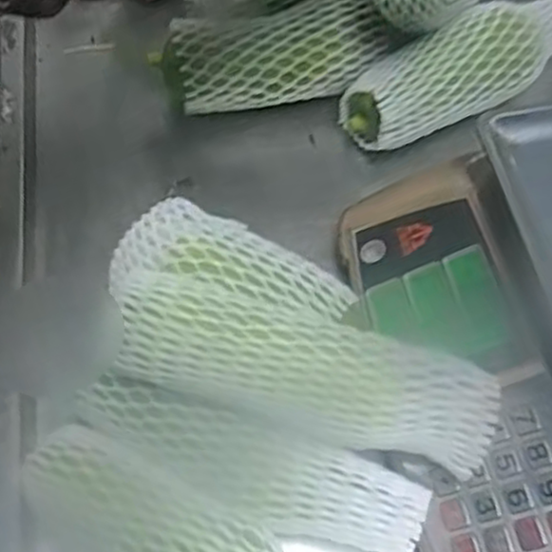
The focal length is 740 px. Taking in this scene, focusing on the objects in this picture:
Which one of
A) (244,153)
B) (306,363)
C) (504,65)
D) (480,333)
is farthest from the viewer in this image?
(244,153)

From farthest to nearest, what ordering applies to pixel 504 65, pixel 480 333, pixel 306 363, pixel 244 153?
pixel 244 153
pixel 504 65
pixel 480 333
pixel 306 363

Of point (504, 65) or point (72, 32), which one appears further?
point (72, 32)

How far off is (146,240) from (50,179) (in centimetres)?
17.0

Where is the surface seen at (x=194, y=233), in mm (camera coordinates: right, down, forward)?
(-56, -29, 506)

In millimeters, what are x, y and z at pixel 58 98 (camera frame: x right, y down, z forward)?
(-195, -159, 660)

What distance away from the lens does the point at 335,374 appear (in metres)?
0.421

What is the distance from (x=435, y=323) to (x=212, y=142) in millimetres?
264

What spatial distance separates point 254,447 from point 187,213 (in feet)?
0.564

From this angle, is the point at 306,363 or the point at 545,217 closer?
the point at 306,363

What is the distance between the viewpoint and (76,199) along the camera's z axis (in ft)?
2.028

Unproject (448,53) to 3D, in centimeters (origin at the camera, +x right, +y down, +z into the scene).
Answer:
(13.5, -17.4, 58.1)

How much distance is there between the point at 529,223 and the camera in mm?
485

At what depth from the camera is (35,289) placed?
0.557 metres

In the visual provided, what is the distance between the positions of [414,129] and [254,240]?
0.582 feet

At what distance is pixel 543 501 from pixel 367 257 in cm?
20.3

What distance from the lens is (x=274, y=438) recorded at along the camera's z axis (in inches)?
17.49

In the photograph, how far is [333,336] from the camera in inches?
17.02

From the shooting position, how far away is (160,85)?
26.05 inches

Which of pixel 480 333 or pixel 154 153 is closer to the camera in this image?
pixel 480 333

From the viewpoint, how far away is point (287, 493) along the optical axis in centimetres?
43.7

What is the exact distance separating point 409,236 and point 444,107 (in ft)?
0.412

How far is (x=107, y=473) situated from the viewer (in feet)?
1.461
